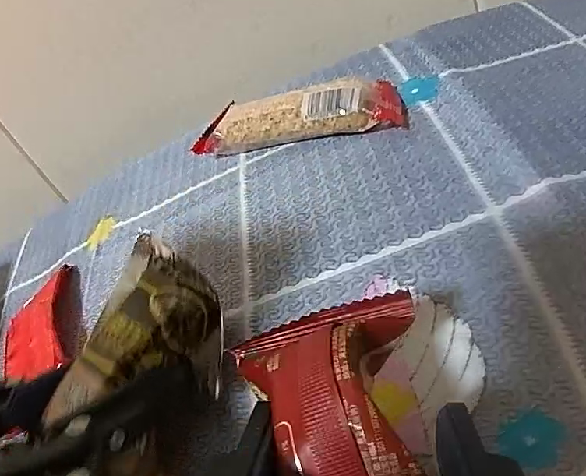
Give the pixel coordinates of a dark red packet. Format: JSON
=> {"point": [347, 431]}
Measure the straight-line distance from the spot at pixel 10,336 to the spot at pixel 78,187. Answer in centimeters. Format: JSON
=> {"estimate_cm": 18.9}
